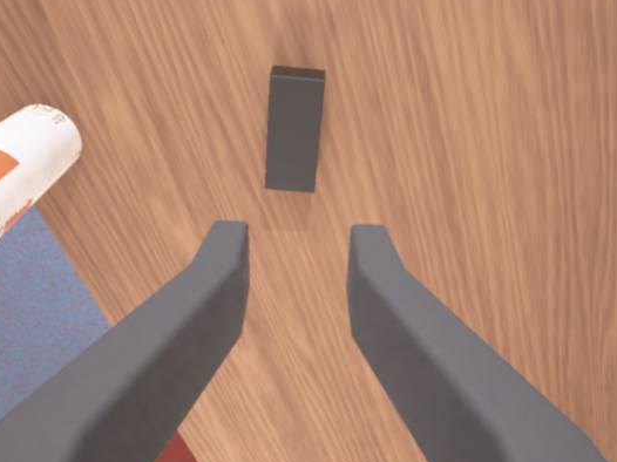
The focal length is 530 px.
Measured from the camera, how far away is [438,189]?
17.32 inches

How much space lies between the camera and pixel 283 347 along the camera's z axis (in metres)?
0.535

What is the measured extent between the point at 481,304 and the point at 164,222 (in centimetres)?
30.1

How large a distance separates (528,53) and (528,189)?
0.373 feet

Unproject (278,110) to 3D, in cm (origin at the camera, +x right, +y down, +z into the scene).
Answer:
(-2.1, -8.6, 37.8)

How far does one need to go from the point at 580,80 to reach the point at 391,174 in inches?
6.20

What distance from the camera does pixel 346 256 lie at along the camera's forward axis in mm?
477

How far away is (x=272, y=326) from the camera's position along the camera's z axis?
521 mm

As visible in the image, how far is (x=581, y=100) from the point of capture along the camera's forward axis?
39.8 centimetres

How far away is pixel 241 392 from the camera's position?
0.569 m

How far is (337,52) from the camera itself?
1.259 ft

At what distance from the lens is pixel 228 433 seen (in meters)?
0.603

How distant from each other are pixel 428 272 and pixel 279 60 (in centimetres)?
23.1

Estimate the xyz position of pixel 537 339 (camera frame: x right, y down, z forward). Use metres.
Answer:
(0.227, 0.108, 0.524)

